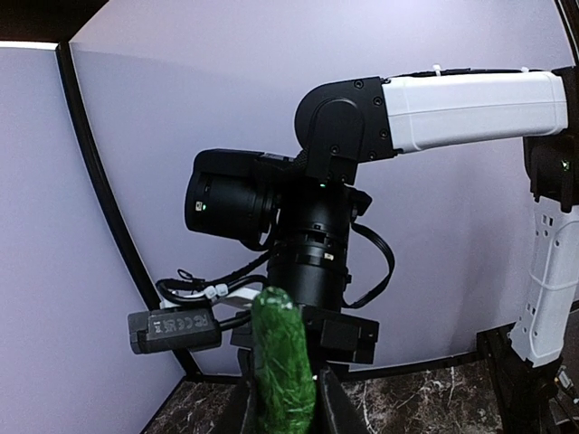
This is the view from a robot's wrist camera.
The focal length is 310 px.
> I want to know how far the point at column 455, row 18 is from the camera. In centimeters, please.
Roughly 37.0 centimeters from the viewpoint.
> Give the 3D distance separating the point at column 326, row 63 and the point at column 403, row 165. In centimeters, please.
My estimate is 20.7 centimeters.
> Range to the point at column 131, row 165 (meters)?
Around 0.638 meters.
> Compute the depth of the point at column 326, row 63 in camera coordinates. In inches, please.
That's 18.0 inches.
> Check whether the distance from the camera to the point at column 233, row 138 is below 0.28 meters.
No.
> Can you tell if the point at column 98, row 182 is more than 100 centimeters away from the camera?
No.
